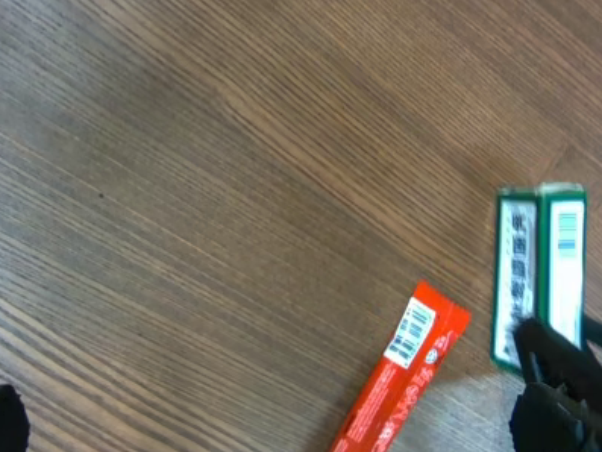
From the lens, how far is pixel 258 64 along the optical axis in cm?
22.5

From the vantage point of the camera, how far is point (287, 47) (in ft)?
0.746

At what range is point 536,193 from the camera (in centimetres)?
23.8

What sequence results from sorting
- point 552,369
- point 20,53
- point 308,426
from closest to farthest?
1. point 20,53
2. point 552,369
3. point 308,426

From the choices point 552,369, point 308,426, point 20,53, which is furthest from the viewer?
point 308,426

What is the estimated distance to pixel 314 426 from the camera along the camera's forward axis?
0.248m

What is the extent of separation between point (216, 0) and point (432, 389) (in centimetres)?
22.0

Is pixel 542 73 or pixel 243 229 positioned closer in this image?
pixel 243 229

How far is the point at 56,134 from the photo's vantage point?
204 millimetres

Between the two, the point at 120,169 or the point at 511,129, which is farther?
the point at 511,129

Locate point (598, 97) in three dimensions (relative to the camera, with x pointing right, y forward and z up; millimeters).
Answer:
(160, 275, 69)

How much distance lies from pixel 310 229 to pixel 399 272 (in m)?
0.052

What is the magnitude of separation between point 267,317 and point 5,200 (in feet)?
0.417

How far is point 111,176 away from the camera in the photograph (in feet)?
0.695

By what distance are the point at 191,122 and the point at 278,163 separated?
43 millimetres

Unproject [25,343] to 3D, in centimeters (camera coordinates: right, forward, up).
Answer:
(-12.2, 20.8, -5.2)

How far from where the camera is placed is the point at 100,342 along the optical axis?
217mm

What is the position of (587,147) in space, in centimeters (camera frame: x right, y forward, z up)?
(15.5, 27.6, 4.2)

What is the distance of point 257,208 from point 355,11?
0.104 metres

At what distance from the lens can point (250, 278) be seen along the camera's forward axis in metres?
0.232

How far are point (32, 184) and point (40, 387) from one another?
0.090m

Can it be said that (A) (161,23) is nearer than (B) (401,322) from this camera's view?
Yes

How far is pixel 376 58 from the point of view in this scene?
0.785 ft
